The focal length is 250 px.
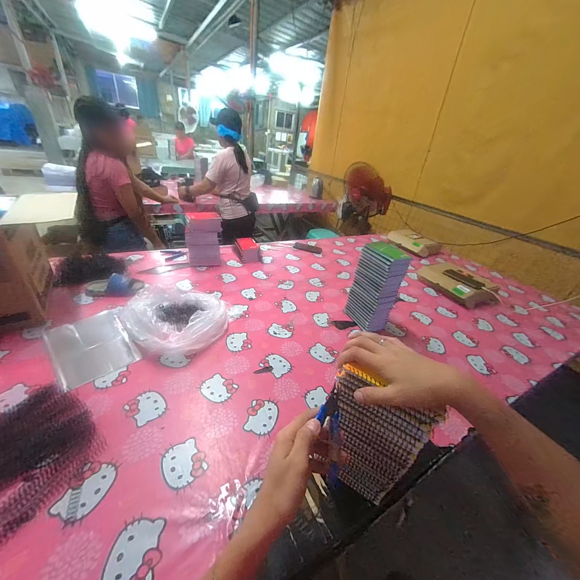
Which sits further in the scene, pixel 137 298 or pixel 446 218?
pixel 446 218

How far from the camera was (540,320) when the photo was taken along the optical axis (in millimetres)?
1165

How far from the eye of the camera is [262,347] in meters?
0.752

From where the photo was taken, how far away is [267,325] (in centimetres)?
84.5

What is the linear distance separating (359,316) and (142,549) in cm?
77.2

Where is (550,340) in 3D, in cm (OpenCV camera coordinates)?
(111.7, 21.6, 105.4)

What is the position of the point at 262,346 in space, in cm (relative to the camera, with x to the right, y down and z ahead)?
(-8.4, 17.3, 75.8)

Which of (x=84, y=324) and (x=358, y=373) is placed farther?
(x=84, y=324)

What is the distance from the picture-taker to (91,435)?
49.3 centimetres

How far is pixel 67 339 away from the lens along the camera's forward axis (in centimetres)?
69.4

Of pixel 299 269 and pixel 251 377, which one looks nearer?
pixel 251 377

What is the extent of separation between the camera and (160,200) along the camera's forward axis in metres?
1.950

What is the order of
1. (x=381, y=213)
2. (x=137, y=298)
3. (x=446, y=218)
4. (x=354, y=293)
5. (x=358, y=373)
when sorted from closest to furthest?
(x=358, y=373) < (x=137, y=298) < (x=354, y=293) < (x=446, y=218) < (x=381, y=213)

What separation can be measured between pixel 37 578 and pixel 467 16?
3243mm

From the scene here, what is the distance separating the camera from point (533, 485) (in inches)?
10.49

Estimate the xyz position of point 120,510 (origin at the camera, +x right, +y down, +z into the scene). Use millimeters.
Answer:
(-278, 362, 403)

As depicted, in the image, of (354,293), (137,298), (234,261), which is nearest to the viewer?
(137,298)

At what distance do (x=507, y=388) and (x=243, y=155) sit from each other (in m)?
2.019

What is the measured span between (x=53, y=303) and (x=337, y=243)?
142.4 centimetres

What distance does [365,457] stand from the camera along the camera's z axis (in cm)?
40.4

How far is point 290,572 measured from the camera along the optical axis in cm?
37.3

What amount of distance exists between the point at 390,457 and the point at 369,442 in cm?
3.4

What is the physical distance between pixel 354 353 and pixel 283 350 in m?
0.425
